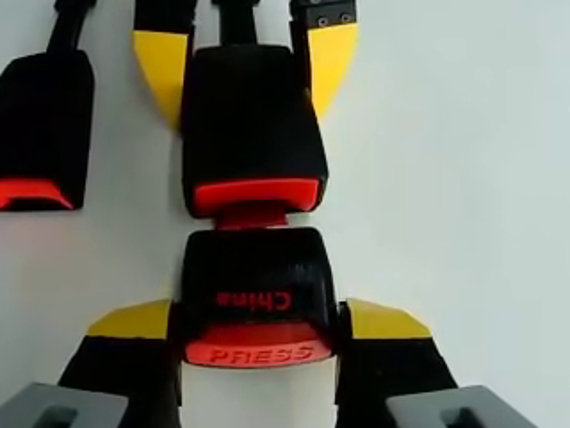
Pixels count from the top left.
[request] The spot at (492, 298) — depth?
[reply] 6.1in
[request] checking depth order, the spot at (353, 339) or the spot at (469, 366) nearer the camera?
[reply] the spot at (353, 339)
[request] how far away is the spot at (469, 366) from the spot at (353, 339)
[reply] 3.5in
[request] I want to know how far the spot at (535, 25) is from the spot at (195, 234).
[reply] 11.3in
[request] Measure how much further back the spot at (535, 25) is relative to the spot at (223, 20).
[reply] 1.8in
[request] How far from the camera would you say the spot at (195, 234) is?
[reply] 4.9in
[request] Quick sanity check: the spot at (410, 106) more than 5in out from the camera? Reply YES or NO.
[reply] YES
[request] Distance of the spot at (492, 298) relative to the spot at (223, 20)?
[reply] 7.5in
